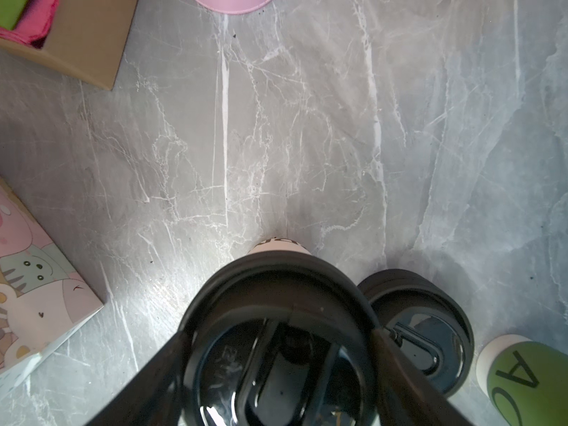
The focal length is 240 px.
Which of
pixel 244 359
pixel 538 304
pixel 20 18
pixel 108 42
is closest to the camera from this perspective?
pixel 244 359

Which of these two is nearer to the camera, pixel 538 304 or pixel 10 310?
pixel 10 310

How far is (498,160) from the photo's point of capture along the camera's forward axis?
20.4 centimetres

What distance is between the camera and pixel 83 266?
20.7cm

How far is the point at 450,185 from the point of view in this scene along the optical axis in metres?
0.20

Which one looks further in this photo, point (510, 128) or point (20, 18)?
point (510, 128)

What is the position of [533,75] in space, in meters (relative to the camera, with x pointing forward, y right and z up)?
(0.198, 0.205, 0.106)

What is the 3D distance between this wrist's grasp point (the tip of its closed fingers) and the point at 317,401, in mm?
23

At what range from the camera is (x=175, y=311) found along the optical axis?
0.694 ft

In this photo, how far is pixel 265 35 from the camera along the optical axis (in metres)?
0.19

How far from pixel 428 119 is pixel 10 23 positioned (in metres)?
0.29

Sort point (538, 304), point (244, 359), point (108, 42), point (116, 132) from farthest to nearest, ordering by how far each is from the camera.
1. point (538, 304)
2. point (116, 132)
3. point (108, 42)
4. point (244, 359)

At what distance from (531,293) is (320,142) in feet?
0.73

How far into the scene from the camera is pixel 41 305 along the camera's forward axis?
0.17m

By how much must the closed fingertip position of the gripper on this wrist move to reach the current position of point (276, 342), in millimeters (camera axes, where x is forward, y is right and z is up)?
(-9, 0, 5)

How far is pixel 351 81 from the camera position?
0.641 feet

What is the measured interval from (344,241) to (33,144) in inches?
10.80

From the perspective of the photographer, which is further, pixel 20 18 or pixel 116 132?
pixel 116 132

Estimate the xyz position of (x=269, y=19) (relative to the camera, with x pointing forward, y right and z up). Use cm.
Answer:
(18.9, -1.2, 14.7)

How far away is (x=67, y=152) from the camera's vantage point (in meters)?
0.20

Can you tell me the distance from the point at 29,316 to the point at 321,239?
213 millimetres

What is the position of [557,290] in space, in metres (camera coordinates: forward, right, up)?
(0.216, 0.238, -0.063)

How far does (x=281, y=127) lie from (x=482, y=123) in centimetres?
16.8

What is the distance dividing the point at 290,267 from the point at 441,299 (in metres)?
0.15

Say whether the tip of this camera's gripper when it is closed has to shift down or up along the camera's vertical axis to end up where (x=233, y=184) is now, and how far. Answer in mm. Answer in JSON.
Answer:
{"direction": "up", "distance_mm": 70}

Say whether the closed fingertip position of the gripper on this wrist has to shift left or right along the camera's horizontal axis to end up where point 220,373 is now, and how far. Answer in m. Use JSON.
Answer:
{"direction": "left", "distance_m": 0.019}

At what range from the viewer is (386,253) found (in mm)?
209
